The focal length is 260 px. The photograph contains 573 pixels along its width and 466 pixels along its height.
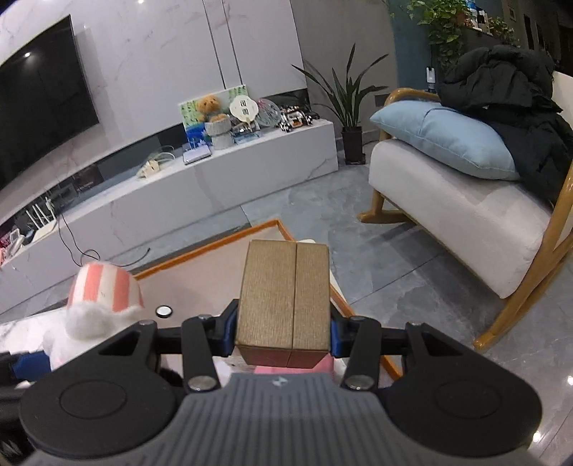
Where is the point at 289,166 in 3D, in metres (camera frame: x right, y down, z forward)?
(0.042, -0.397, 1.391)

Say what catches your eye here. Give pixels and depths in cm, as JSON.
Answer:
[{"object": "plush toy", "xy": [100, 305], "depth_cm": 12.3}, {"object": "rocking chair", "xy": [466, 215], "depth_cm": 46.4}, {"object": "orange storage box", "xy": [215, 246], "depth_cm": 29.6}, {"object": "TV bench", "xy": [215, 179], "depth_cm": 128.4}, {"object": "brown cardboard box", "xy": [285, 298], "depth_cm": 10.7}]

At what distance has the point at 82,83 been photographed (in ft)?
2.824

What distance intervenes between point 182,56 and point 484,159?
4.565 ft

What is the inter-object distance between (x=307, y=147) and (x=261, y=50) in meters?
0.627

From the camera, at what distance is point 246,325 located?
0.328ft

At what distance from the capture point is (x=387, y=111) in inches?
25.54

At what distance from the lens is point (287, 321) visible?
0.101 meters

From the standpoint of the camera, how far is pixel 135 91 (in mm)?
1085

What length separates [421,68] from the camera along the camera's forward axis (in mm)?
1489

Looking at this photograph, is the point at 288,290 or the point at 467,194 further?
the point at 467,194

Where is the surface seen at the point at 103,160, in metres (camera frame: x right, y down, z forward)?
(-1.012, -0.460, 1.225)

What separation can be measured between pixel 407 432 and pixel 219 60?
1.544 m

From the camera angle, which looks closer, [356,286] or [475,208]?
[475,208]

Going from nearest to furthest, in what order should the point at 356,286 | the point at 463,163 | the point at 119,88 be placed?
the point at 463,163, the point at 356,286, the point at 119,88

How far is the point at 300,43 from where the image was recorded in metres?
1.237

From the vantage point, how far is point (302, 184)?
145.7 centimetres

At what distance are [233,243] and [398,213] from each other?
0.833 metres
